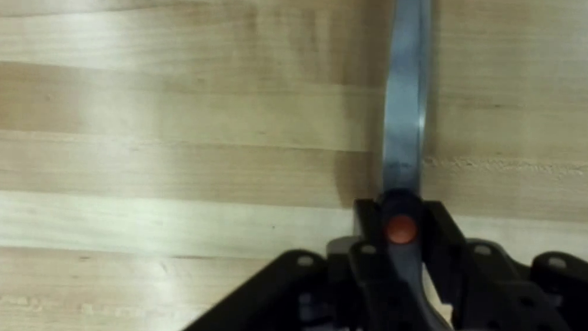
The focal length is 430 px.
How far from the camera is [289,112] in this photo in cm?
17.3

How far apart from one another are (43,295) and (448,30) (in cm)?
20.9

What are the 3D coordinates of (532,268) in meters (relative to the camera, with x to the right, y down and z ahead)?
(0.068, 0.029, 0.118)

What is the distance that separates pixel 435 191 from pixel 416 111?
1.81 inches

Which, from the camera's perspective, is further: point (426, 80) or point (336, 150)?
point (336, 150)

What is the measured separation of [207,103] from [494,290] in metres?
0.123

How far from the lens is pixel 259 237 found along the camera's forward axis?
190 millimetres

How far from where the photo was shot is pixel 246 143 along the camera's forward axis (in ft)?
0.582

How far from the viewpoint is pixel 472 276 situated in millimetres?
112

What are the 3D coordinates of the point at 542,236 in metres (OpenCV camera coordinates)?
(0.111, 0.032, 0.185)

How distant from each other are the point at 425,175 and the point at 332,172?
4.0cm

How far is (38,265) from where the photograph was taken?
0.199m

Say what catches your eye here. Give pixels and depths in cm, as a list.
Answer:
- pivot (401,229): 15.2 cm

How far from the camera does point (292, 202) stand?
18.5cm

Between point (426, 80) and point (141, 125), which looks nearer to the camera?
point (426, 80)

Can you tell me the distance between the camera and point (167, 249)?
0.194 metres

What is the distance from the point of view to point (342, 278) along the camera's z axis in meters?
0.118
